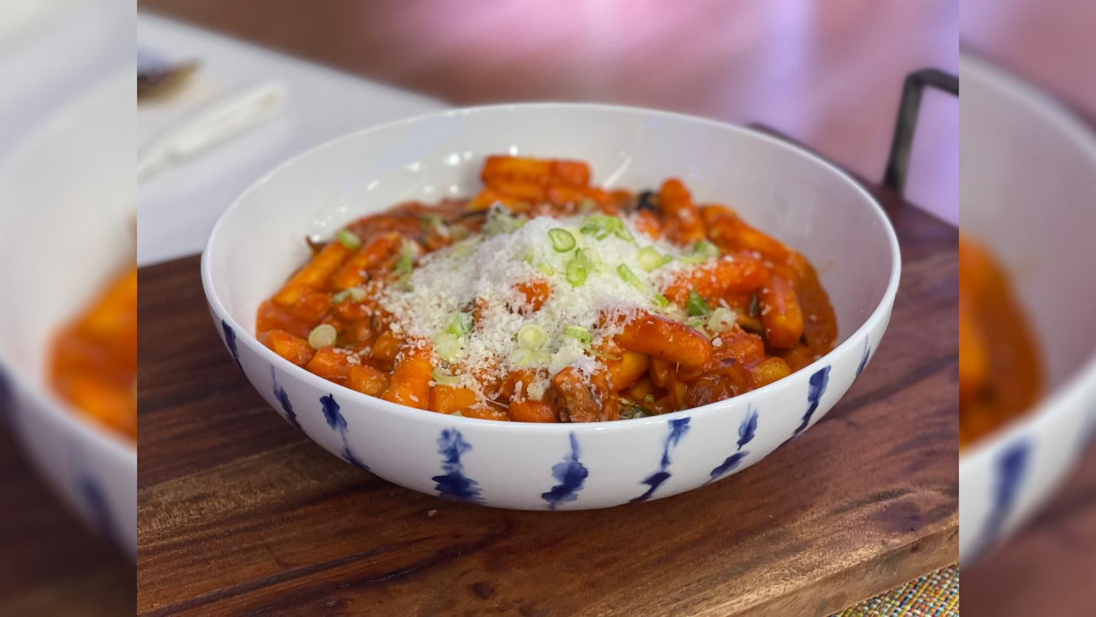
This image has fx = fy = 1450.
Question: Of the bowl rim seen at (x=557, y=426) and the grated white cheese seen at (x=507, y=306), which one is farther from the camera?
Answer: the grated white cheese

Question: Longest side of the bowl rim seen at (x=557, y=426) — how long? (in mm)
Answer: approx. 205mm

Question: Measure longest side of the food in bowl seen at (x=553, y=301). (in mm)
Answer: approx. 193mm

